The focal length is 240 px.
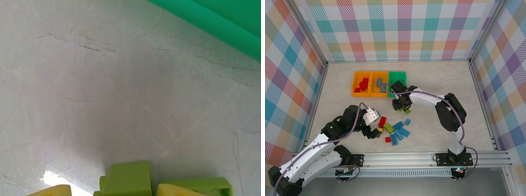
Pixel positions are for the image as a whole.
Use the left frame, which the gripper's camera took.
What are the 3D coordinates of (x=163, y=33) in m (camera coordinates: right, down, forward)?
(0.015, -0.030, 0.116)

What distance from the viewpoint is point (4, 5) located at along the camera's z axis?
0.384 feet

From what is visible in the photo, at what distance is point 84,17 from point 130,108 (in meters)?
0.050

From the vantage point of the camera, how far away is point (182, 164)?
0.397 feet

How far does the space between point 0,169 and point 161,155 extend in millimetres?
88

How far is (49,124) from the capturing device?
0.122 m

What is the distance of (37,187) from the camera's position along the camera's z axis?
0.411 ft

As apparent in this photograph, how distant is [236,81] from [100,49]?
0.066m

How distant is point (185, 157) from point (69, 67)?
0.240 feet

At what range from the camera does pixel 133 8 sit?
0.115m

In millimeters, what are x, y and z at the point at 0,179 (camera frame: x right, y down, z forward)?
(-73, 46, 126)

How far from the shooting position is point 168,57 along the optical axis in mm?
116

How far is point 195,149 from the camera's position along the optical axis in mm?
120

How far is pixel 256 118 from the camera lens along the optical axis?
0.118 meters

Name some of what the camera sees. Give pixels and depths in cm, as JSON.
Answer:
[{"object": "table", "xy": [9, 50], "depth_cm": 11.9}, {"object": "green bin", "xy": [210, 14], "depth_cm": 8.2}]
